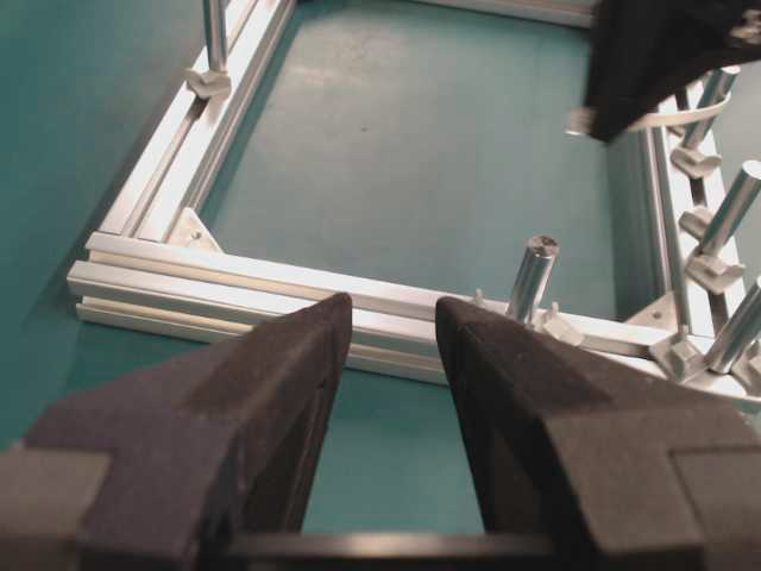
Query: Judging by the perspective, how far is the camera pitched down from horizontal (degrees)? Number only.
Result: 49
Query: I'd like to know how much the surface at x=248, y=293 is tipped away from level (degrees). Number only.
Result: 18
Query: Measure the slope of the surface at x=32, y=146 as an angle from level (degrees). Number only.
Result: 0
